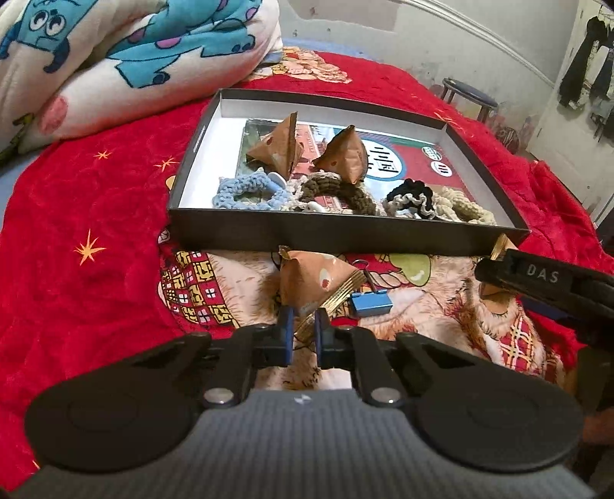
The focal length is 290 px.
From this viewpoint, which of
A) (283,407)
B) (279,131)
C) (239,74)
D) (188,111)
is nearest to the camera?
(283,407)

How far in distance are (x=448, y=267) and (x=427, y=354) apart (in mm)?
163

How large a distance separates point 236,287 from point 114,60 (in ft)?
1.152

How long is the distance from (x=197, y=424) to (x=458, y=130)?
545mm

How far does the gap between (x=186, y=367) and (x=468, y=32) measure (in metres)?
1.919

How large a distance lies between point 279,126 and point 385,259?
5.67 inches

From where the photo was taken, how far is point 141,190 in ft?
0.725

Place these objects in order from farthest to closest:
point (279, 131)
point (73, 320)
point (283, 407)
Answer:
point (279, 131) → point (73, 320) → point (283, 407)

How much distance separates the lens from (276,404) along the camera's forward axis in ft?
0.189

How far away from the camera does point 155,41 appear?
10.87 inches

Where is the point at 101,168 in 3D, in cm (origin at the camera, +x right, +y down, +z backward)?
(-20.4, -7.6, -22.9)

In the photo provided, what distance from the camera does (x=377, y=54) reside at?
3.716ft

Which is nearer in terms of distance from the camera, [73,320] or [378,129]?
[73,320]

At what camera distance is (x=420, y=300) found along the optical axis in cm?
19.8

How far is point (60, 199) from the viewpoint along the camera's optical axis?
0.188 m

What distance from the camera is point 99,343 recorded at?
130 mm

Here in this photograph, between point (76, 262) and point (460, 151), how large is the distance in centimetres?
43.3

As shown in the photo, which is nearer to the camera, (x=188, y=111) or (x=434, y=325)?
(x=434, y=325)

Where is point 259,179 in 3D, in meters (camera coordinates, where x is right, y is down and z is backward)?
(-0.035, -0.052, -0.226)

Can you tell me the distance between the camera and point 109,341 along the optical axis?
0.134m

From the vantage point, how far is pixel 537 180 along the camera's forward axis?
366 millimetres

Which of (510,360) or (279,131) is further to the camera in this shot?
(279,131)

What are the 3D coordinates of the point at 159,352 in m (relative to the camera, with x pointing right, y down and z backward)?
(-0.046, 0.035, -0.079)
